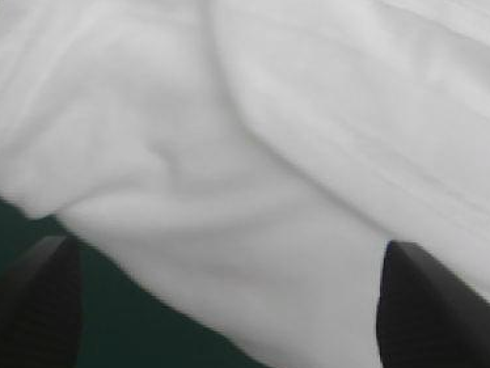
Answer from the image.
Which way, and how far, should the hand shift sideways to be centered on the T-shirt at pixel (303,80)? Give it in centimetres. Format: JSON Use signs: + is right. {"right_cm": 2.8}
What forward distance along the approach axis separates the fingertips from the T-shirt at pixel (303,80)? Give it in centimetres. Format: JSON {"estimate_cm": 12.2}
